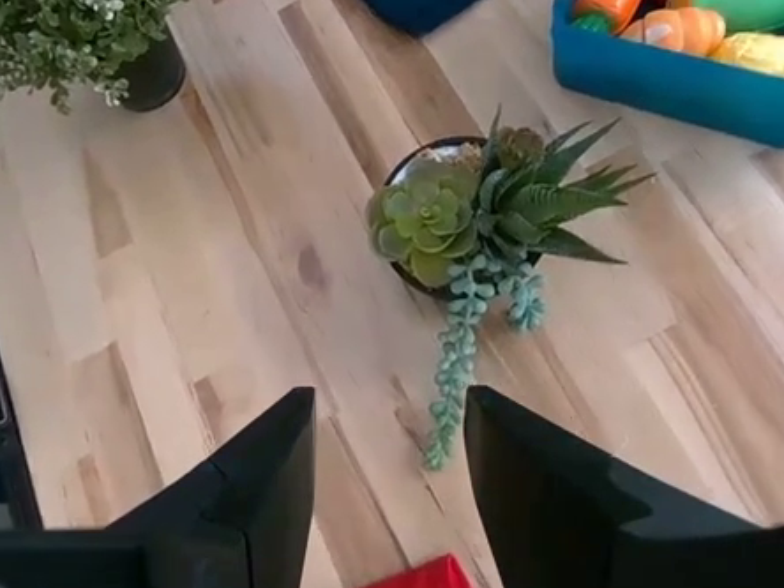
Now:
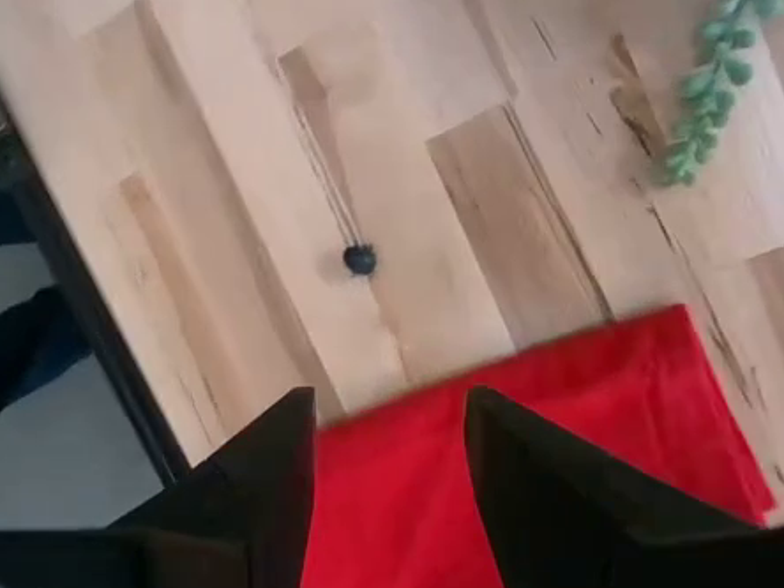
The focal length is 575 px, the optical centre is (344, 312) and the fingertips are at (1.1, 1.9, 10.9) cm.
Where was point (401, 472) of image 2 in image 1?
out of view
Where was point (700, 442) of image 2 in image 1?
out of view
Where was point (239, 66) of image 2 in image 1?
[168, 387]
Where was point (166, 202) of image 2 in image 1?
[107, 477]
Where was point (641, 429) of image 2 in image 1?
out of view
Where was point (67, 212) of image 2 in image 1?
[36, 479]
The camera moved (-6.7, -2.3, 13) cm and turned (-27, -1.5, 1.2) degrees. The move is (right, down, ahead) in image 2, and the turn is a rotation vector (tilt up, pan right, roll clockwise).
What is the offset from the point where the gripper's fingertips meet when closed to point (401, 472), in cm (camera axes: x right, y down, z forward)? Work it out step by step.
Same point in image 1: out of view, so can't triangulate
Depth ≈ 27.3 cm
Right of the camera = (x - centre x) · depth / focal length = (401 - 344) · 27.3 / 575 = 2.7 cm
Down from the camera = (y - centre y) · depth / focal length = (472 - 312) · 27.3 / 575 = 7.6 cm
Offset = (right, down, depth) - fingertips = (2.7, 7.6, 27.3) - (1.1, 1.9, 10.9) = (1.6, 5.7, 16.4) cm
Would closing now pinch that exact spot? no
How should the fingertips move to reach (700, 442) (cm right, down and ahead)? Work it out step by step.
Same point in image 1: out of view, so can't triangulate
Depth ≈ 23.9 cm
Right of the camera = (x - centre x) · depth / focal length = (700 - 344) · 23.9 / 575 = 14.8 cm
Down from the camera = (y - centre y) · depth / focal length = (442 - 312) · 23.9 / 575 = 5.4 cm
Offset = (right, down, depth) - fingertips = (14.8, 5.4, 23.9) - (1.1, 1.9, 10.9) = (13.7, 3.5, 13.0) cm
Would closing now pinch that exact spot? no
